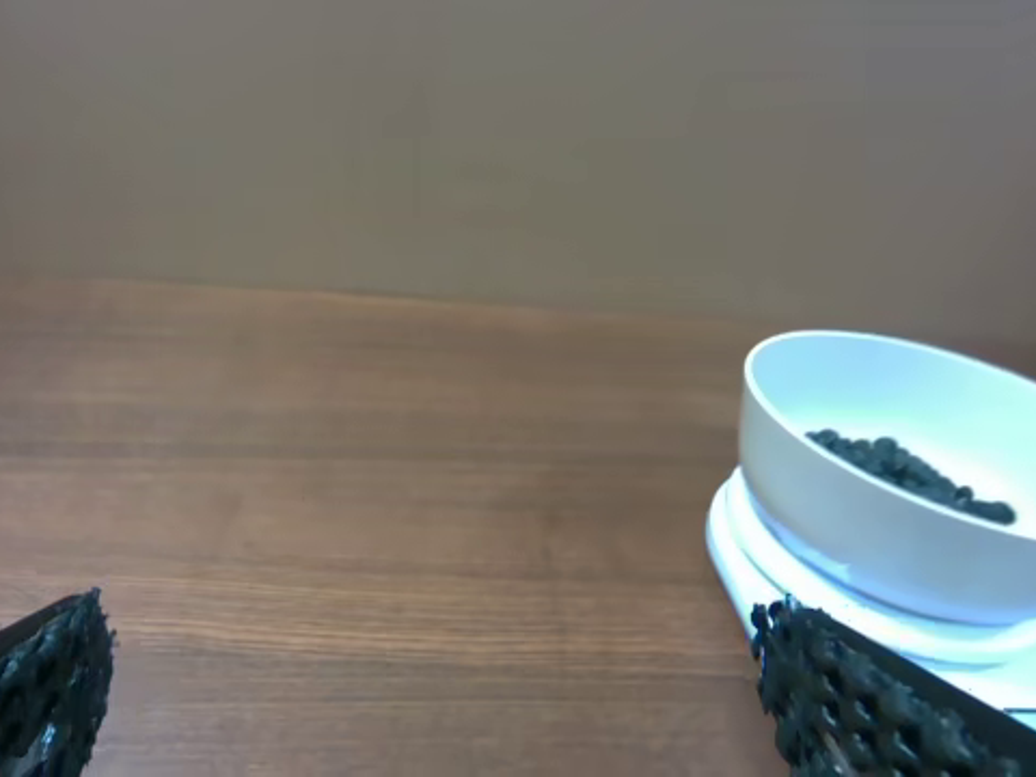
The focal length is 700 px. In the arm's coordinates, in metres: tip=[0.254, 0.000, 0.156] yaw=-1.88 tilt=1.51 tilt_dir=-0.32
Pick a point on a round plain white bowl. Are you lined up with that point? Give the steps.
Round plain white bowl: at (1009, 439)
Where the gripper would land if lowered straight down: below the image
Offset right in the image ≈ 0.287 m
Offset up in the image ≈ 0.222 m
Image right, in the arm's axes = (cos(yaw), sin(yaw)) = (cos(-1.88), sin(-1.88)) = (-0.304, -0.953)
Image up, in the arm's axes = (-sin(yaw), cos(yaw)) = (0.953, -0.304)
Move = offset right × image right + offset up × image up = 0.287 × (-0.304, -0.953) + 0.222 × (0.953, -0.304) = (0.124, -0.341) m
Target = tip + move = (0.254, 0.000) + (0.124, -0.341) = (0.378, -0.341) m
Length of the move = √(0.124² + (-0.341)²) = 0.363 m
Lined up (within 0.02 m)? 0.363 ≥ 0.02, so no
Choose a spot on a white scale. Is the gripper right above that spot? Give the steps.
White scale: at (1034, 668)
Where the gripper would land if lowered straight down: below the image
Offset right in the image ≈ 0.256 m
Offset up in the image ≈ 0.127 m
Image right, in the arm's axes = (cos(yaw), sin(yaw)) = (cos(-1.88), sin(-1.88)) = (-0.304, -0.953)
Image up, in the arm's axes = (-sin(yaw), cos(yaw)) = (0.953, -0.304)
Move = offset right × image right + offset up × image up = 0.256 × (-0.304, -0.953) + 0.127 × (0.953, -0.304) = (0.043, -0.283) m
Target = tip + move = (0.254, 0.000) + (0.043, -0.283) = (0.297, -0.283) m
Length of the move = √(0.043² + (-0.283)²) = 0.286 m
Lined up (within 0.02 m)? 0.286 ≥ 0.02, so no
